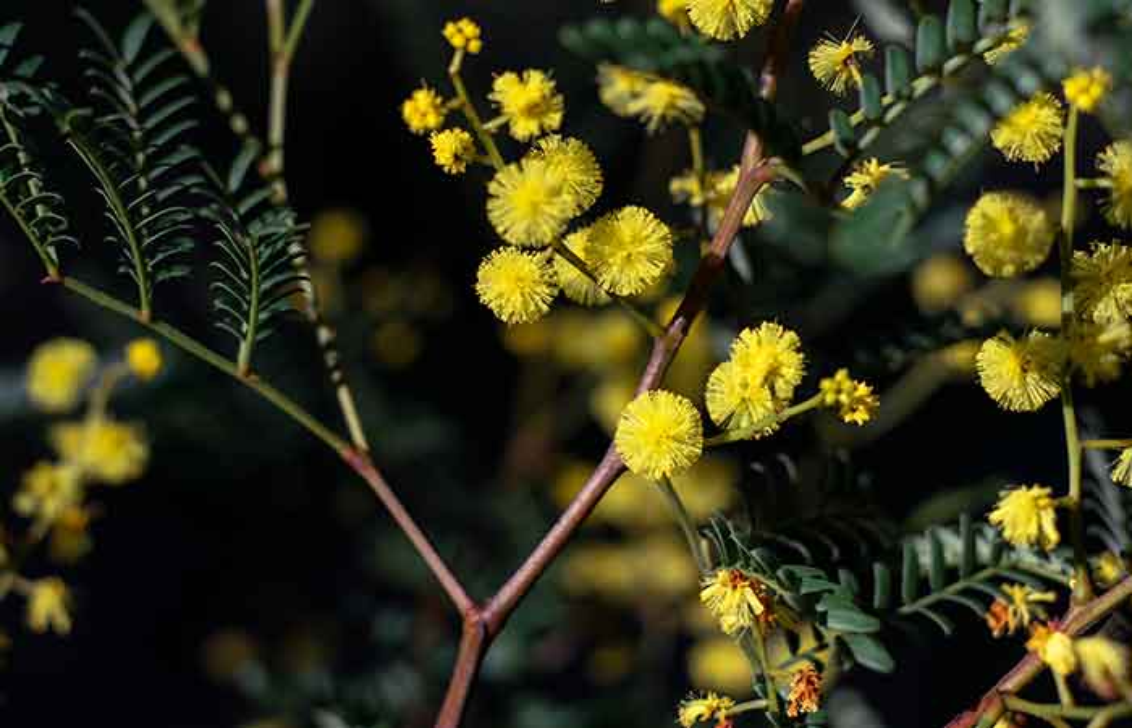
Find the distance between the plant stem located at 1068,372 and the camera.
174 mm

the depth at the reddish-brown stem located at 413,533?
187 mm

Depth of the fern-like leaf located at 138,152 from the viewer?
181 mm

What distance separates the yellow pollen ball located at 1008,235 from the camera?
166 mm

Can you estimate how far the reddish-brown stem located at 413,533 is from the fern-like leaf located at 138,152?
43 mm

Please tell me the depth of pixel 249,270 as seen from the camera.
185 mm

